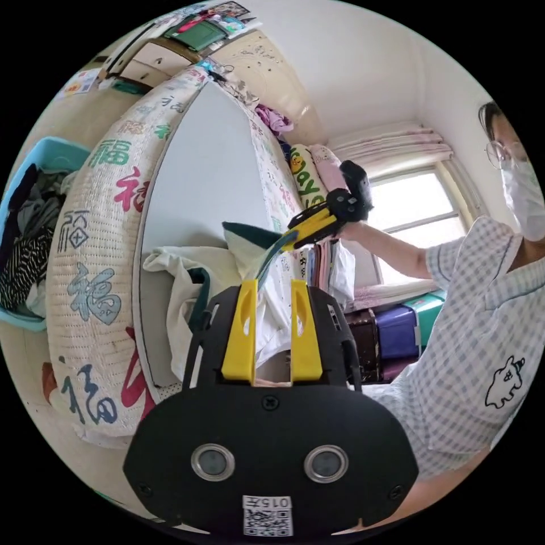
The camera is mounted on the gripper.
Q: Tell which is farther away: the spot at pixel (247, 369) or the spot at pixel (155, 363).
A: The spot at pixel (155, 363).
Q: For this image, is the spot at pixel (254, 192) less than 40 cm away from the camera? (yes/no)
A: No.
Q: How do the spot at pixel (195, 271) and the spot at pixel (209, 194) compare, which is closer to the camera?
A: The spot at pixel (195, 271).
Q: How much distance separates the camera from the spot at pixel (238, 307)?
A: 9.2 cm.
Q: Work out how far the spot at pixel (279, 179) is from the camera's viewpoint.
A: 90.9 cm.
Q: How much distance lies between the spot at pixel (238, 307) and the spot at pixel (155, 363), point to point?
A: 17.5 cm.
Q: What's the distance between the spot at pixel (279, 179) and the spot at pixel (254, 192)?
A: 50.1 cm.
